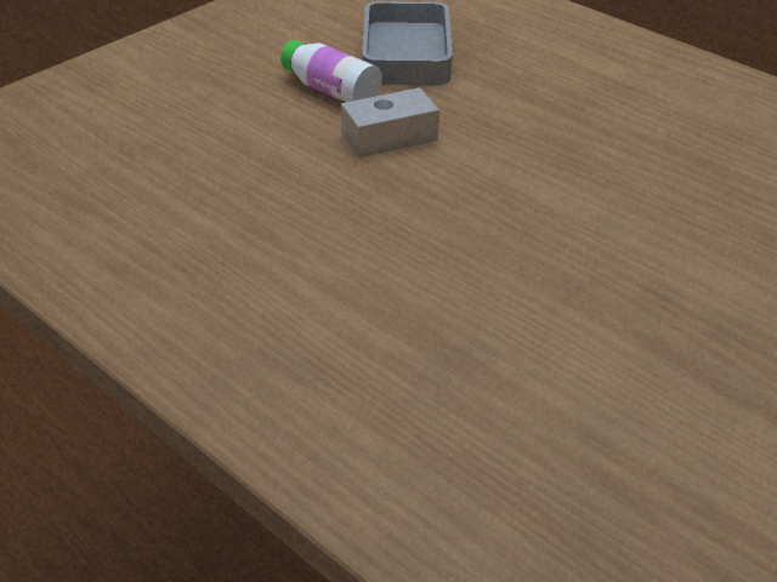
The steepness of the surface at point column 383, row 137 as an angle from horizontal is 90°.
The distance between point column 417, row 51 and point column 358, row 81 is 0.13 metres.
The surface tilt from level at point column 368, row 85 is 90°.
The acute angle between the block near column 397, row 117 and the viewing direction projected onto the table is 67°.
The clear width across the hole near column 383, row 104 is 0.02 metres.
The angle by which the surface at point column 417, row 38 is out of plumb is 90°.
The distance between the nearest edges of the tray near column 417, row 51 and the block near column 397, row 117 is 0.06 metres.
